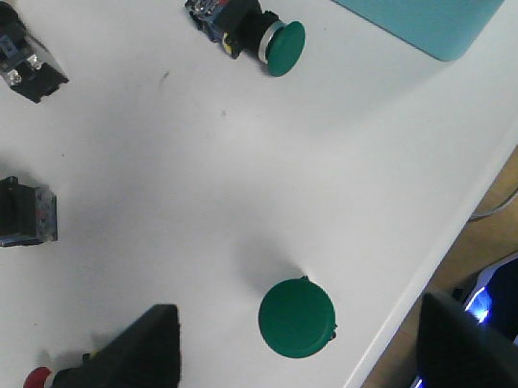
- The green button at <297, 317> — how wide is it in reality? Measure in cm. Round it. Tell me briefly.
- Side to side, the width of the green button at <297, 317> is about 4cm.
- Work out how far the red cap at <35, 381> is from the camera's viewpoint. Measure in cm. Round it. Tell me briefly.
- The camera sees the red cap at <35, 381> at a depth of 28cm.
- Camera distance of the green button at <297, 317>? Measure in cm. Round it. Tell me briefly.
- Seen from the camera, the green button at <297, 317> lies at a depth of 23cm.
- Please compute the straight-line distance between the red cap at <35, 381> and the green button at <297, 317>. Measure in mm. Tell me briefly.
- The estimated distance from the green button at <297, 317> to the red cap at <35, 381> is 171mm.
